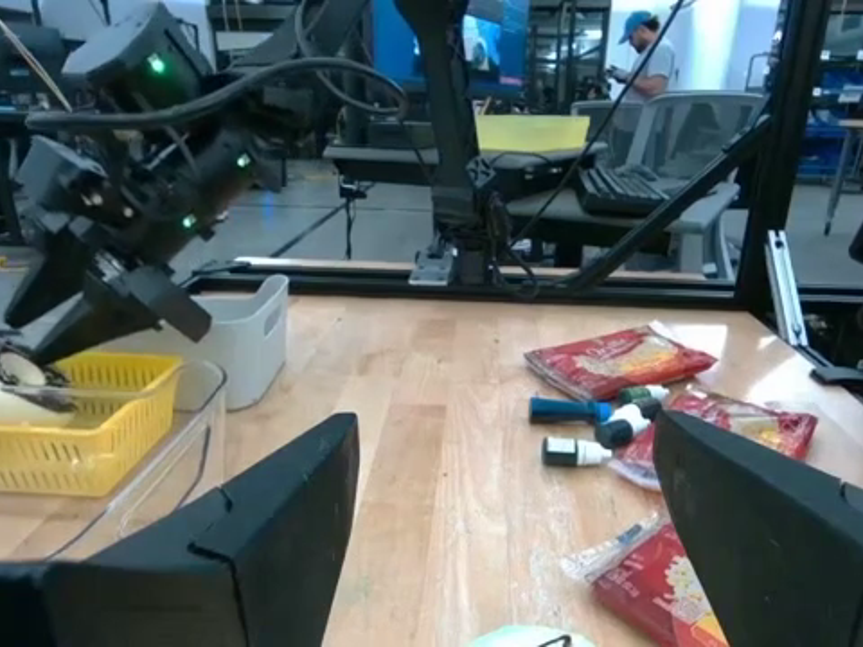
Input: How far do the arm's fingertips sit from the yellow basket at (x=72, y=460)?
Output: Approximately 359mm.
